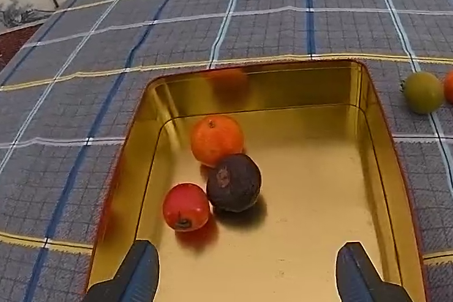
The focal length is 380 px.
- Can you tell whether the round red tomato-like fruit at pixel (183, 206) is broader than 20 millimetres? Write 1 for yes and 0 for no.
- 1
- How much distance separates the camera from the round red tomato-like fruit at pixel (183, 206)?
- about 235 millimetres
